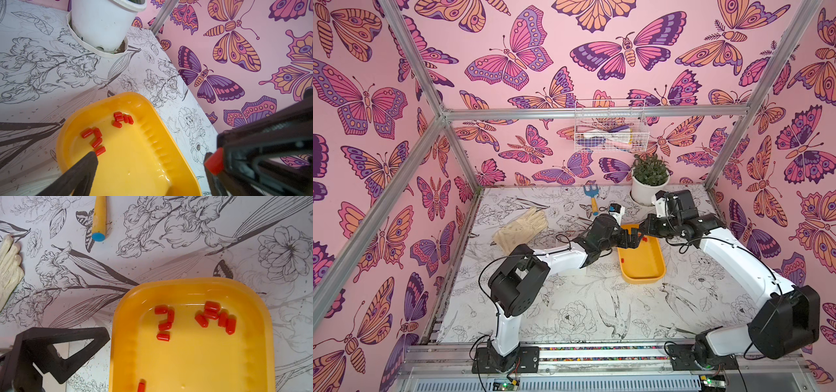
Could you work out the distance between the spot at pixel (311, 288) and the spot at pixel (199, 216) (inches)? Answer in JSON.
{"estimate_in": 6.2}
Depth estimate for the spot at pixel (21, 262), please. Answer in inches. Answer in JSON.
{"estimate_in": 15.5}
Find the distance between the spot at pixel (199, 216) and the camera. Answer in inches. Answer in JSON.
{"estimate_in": 12.2}
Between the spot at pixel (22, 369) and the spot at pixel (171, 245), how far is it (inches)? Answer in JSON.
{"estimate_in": 10.2}
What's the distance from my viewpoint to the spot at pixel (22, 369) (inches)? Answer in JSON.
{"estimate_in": 4.8}
